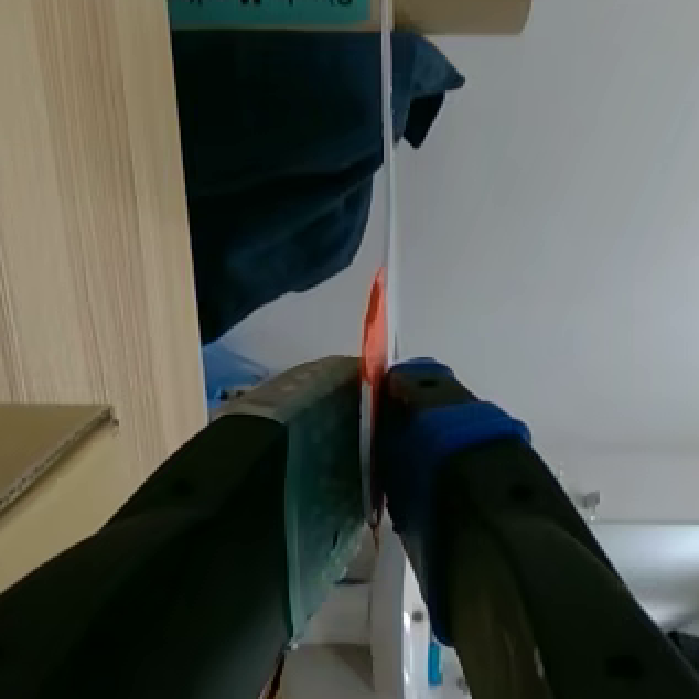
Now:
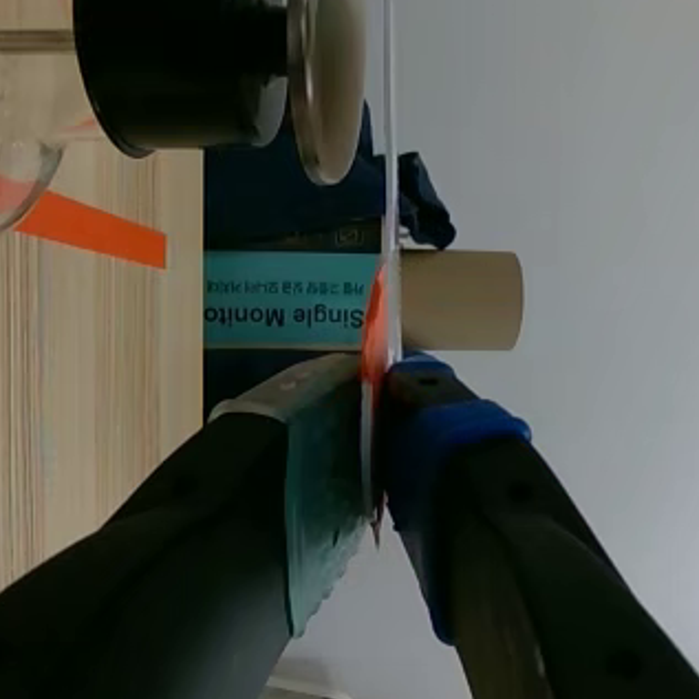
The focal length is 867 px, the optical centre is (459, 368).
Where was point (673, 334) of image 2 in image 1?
[697, 32]
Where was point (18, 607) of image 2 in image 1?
on the gripper
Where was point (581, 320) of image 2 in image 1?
[596, 16]
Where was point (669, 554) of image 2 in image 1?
[675, 271]
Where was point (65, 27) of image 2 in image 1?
out of view
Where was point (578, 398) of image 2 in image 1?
[590, 105]
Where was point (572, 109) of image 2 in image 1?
out of view
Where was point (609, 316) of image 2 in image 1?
[628, 11]
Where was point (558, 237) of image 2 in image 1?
out of view
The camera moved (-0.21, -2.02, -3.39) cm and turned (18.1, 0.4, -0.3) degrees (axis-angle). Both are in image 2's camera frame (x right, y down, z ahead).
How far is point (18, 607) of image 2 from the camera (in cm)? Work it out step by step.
In image 1: it moves with the camera, so can't triangulate
Depth by eye ≈ 6.9 cm
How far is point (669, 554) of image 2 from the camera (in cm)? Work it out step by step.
In image 1: (675, 271)
Lens distortion: small
Corrected for the turn = (675, 271) rotated by (-18.1, -0.4, 0.3) degrees = (672, 549)
Shift in y = 549 − 554 = -5 px, too small to triangulate
Depth by eye ≈ 182.4 cm
